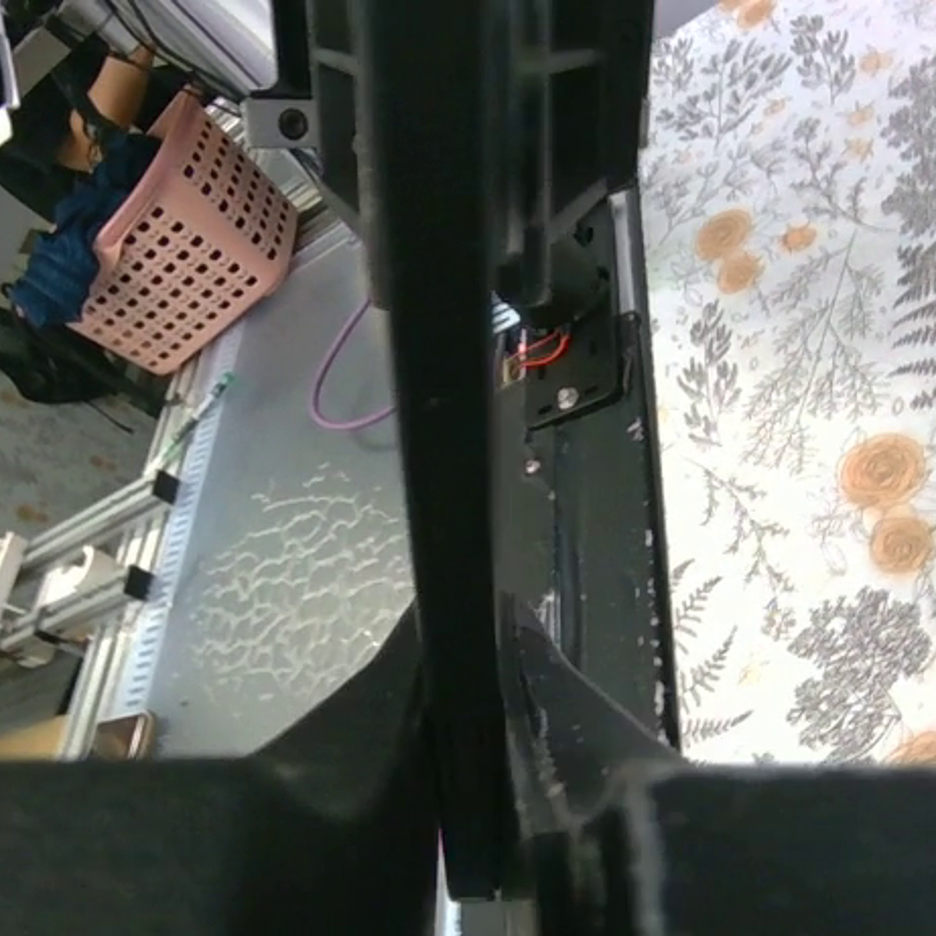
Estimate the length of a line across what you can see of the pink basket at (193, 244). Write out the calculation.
Physical size ≈ 16.8 cm
Edges: (120, 208), (276, 287)
Size in pixels = sqrt((276 - 120)^2 + (287 - 208)^2) = 175 px
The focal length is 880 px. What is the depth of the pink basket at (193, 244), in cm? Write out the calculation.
Distance = focal length * physical size / size in pixels = 880 * 16.8 / 175 = 84.5 cm
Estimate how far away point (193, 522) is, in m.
0.818
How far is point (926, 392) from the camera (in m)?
0.424
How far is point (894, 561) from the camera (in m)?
0.396
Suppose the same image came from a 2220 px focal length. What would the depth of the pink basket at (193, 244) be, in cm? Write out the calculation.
Distance = focal length * physical size / size in pixels = 2220 * 16.8 / 175 = 213.1 cm
